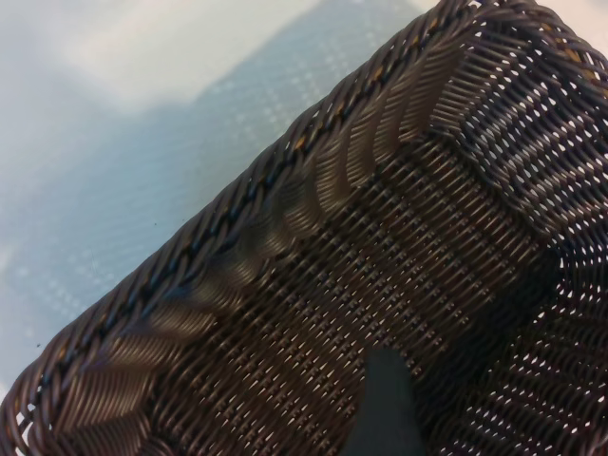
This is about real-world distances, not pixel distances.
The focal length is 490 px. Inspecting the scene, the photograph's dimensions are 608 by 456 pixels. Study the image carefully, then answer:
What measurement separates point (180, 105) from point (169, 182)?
3.1 cm

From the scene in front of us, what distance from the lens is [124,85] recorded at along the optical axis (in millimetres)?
192

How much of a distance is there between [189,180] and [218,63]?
1.96 inches

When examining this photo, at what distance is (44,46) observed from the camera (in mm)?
185

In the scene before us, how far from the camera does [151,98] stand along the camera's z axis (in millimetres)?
194

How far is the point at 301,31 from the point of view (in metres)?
0.209

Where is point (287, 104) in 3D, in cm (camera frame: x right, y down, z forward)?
(-1.0, -4.6, 20.5)

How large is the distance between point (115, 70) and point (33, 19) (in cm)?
3.3

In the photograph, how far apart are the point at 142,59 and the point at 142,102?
0.67 inches

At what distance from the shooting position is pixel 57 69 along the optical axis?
18.6cm

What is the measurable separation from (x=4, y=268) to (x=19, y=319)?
0.019 m

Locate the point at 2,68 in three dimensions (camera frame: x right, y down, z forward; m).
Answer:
(-0.112, -0.053, 0.181)

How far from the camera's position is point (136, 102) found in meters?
0.193

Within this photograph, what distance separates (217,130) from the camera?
198 millimetres

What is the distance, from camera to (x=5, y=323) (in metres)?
0.177

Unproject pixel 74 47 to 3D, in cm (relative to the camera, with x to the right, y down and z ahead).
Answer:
(-9.0, -6.4, 18.8)

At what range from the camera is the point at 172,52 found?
7.75 inches

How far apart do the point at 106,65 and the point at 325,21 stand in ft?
0.299
